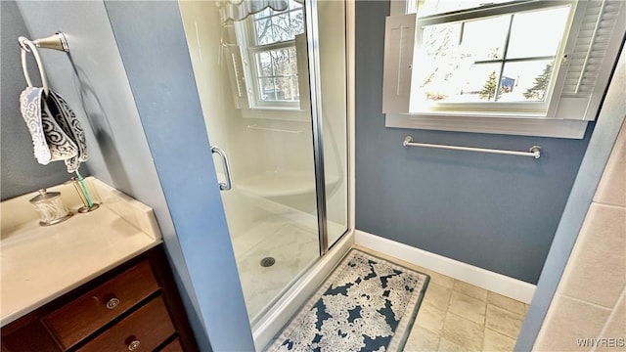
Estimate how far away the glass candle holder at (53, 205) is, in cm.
96.2
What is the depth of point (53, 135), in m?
0.79
